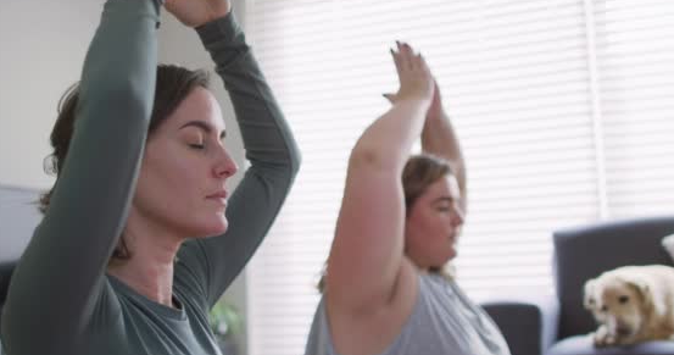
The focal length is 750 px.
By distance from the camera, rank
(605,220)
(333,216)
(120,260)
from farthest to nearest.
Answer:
1. (333,216)
2. (605,220)
3. (120,260)

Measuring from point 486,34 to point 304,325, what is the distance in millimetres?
1888

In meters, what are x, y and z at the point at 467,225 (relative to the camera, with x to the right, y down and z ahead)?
(0.68, 0.25, 3.91)

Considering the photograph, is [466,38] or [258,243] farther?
[466,38]

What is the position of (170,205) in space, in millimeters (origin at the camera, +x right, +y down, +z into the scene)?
(-173, 29, 778)

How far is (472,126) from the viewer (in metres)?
3.94

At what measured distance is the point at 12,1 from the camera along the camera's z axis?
3790 millimetres

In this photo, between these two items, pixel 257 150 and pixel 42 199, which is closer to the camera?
pixel 42 199

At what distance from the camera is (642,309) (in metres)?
2.56

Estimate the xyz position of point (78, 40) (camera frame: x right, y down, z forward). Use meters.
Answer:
(-1.46, -0.77, 4.24)

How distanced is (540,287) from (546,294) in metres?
0.57

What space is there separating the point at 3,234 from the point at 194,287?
2753mm

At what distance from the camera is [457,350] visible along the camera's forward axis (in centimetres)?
106

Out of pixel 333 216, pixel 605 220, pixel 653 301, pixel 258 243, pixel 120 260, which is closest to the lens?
pixel 120 260

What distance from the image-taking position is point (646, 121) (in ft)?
11.9

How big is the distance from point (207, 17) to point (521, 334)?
199 cm

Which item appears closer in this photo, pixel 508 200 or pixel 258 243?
pixel 258 243

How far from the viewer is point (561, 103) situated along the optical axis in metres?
3.78

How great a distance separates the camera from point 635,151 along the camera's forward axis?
364 cm

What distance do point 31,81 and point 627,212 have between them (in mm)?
3057

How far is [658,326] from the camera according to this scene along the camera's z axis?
259cm

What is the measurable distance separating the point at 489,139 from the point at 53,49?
7.79 ft

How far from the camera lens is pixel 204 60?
4589 millimetres
